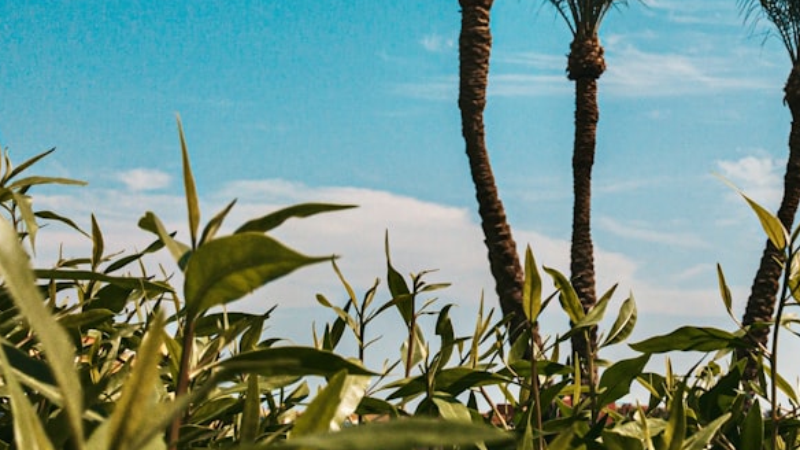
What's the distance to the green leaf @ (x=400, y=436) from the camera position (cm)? 88.5 cm.
